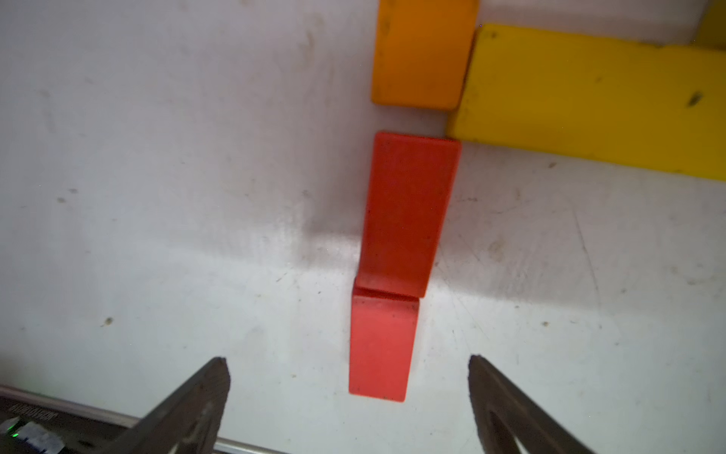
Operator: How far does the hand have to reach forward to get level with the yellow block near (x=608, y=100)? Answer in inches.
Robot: approximately 0.8in
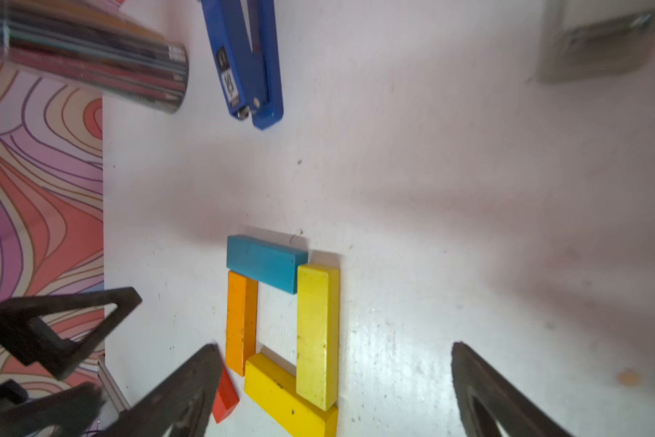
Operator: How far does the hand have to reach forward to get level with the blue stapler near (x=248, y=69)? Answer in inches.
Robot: approximately 6.3in
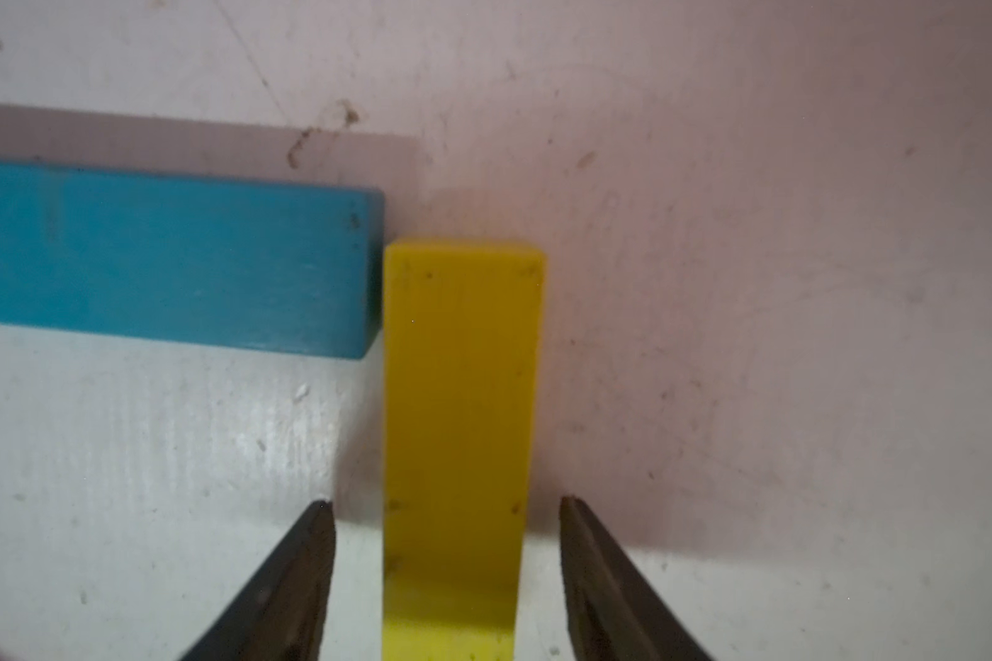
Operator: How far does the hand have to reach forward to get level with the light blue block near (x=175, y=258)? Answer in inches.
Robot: approximately 0.3in
